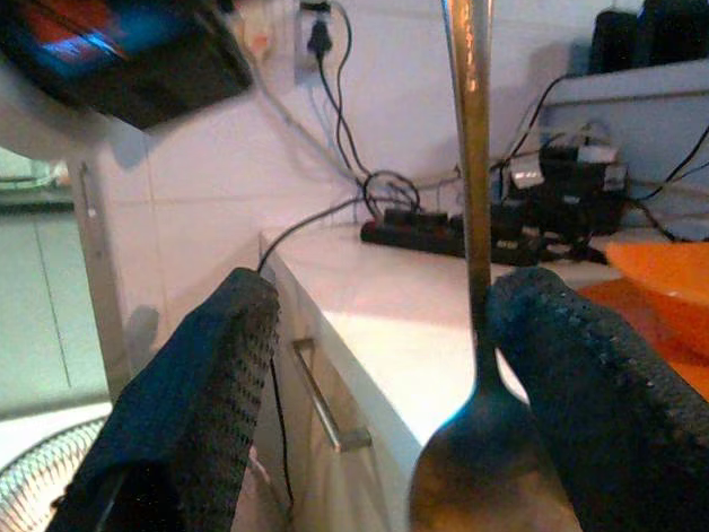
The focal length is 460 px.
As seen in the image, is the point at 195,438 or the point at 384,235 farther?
the point at 384,235

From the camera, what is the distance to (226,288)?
9.2 centimetres

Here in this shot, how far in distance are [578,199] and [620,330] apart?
2.222 feet

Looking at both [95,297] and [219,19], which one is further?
[95,297]

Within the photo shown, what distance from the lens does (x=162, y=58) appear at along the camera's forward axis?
0.334 feet

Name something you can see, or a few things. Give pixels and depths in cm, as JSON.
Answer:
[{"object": "hanging spoon", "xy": [475, 447], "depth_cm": 10.7}]

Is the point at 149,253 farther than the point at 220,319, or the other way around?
the point at 149,253

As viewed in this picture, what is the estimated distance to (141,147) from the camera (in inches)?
26.10

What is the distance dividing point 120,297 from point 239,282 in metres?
0.695

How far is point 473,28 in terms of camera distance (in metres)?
0.082

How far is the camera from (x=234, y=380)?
2.89 inches

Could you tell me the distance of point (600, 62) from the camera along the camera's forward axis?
2.567ft

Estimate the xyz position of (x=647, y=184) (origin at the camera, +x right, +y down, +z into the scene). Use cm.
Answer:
(44.0, -12.2, 67.0)

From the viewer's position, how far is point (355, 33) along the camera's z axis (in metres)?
0.712

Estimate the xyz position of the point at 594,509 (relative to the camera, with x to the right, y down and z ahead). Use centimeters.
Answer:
(3.7, 3.8, 6.9)

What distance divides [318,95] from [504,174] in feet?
1.117

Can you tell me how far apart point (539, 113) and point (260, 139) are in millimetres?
526

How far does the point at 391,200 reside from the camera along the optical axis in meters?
0.792
